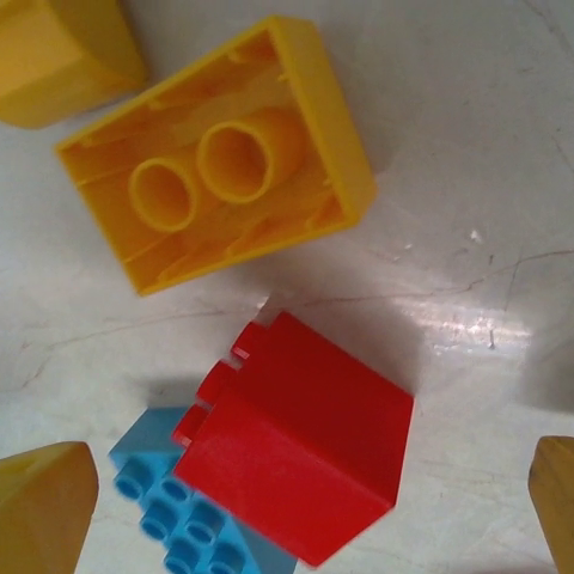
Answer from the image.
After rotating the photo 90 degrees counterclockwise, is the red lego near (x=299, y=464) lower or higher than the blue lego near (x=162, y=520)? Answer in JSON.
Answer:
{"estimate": "higher"}
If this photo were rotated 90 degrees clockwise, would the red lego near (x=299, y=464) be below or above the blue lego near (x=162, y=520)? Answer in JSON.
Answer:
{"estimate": "below"}
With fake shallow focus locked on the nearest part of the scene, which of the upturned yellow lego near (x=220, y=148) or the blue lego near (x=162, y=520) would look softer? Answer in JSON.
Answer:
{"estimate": "the blue lego"}
